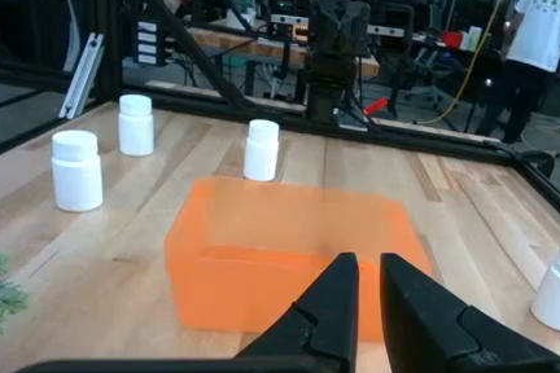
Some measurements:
Prompt: How far left/right must the TCP travel to sit in line with the bottle seen at column 75, row 159?
Response: 248 mm to the left, approximately.

Prompt: Distance the end effector must still advance to draw level with the bottle seen at column 75, row 159?
Response: Approximately 275 mm.

Prompt: gripper to the orange plastic basket seen at column 257, row 236: go left or go right?
Response: Left, that's it.

Prompt: Depth reading at the orange plastic basket seen at column 257, row 236?
Response: 398 mm.

